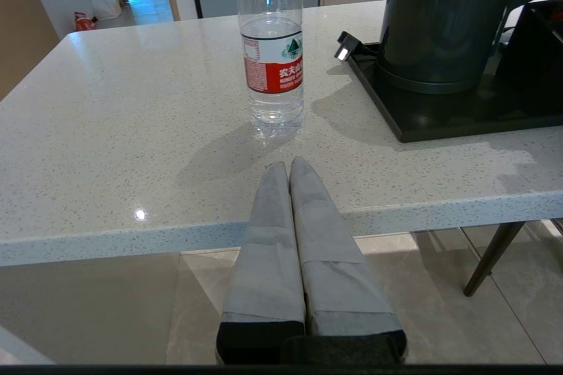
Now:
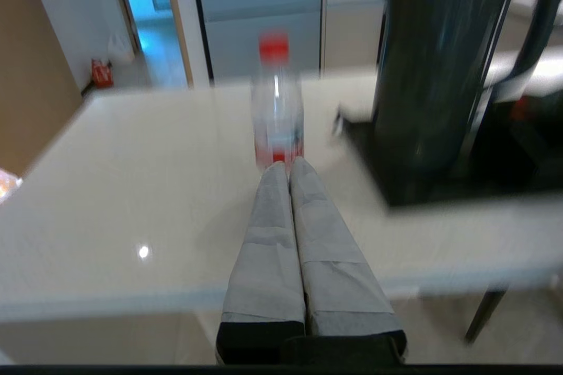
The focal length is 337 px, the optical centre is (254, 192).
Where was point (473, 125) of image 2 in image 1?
[500, 41]
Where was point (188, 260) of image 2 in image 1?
[170, 196]
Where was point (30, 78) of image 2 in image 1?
[5, 27]
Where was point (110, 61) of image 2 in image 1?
[94, 15]
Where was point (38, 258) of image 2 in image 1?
out of view
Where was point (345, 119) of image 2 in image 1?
[350, 43]
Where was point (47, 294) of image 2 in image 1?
[7, 236]
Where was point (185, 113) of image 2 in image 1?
[169, 45]
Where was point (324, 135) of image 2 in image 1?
[326, 62]
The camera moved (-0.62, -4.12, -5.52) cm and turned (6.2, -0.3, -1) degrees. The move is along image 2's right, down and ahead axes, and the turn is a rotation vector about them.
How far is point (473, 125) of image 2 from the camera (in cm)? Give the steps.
Same point in image 1: (500, 41)
Lens distortion: too large to triangulate
Depth: about 49.9 cm
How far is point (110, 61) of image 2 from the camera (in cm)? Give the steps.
Same point in image 1: (94, 15)
Lens distortion: small
With the camera's turn undone = (94, 15) rotated by (-6.2, 0.3, 1) degrees = (107, 57)
Disparity in y = 57 - 61 = -4 px, too small to triangulate
Depth: about 315.5 cm
